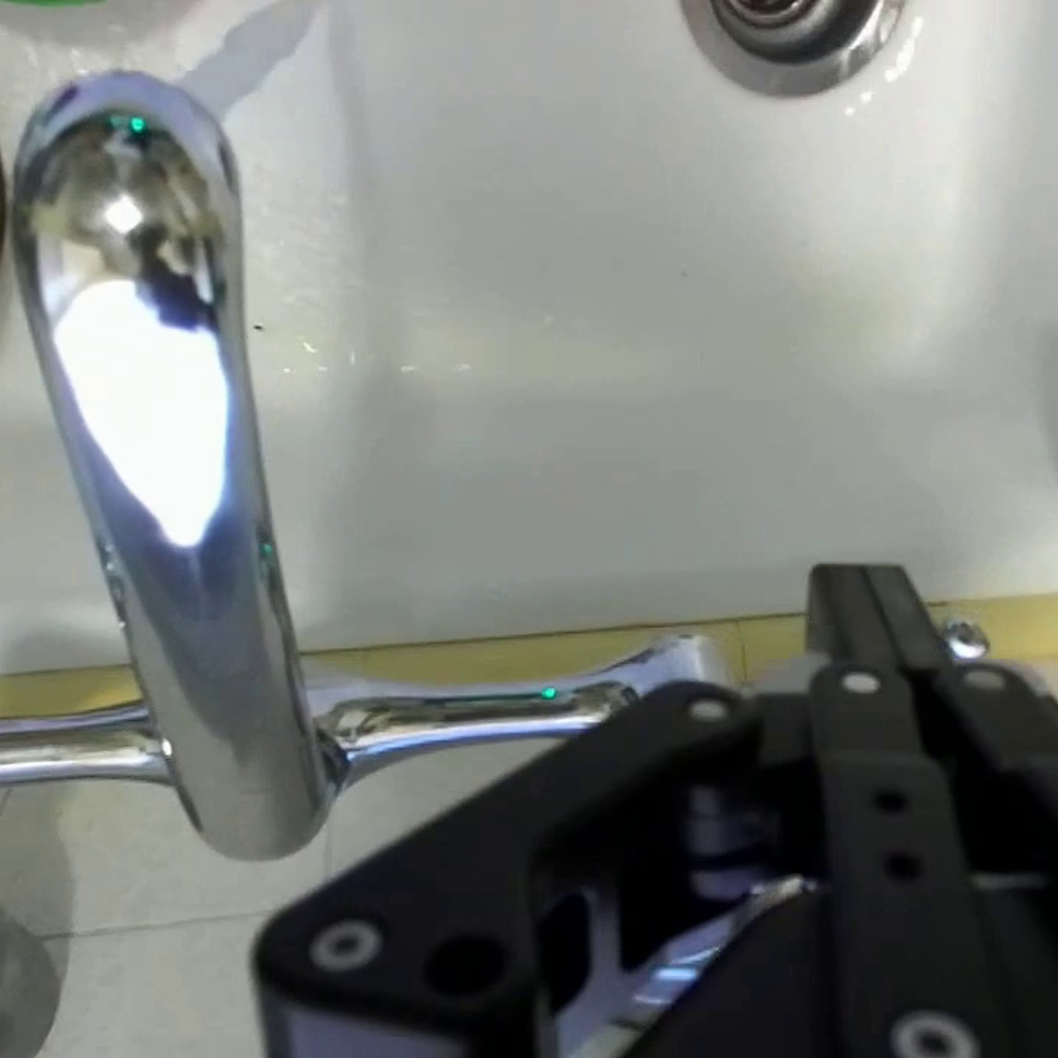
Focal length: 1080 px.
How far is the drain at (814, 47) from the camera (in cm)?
52.5
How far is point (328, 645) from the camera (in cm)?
44.2
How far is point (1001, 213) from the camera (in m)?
0.533
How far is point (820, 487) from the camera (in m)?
0.483
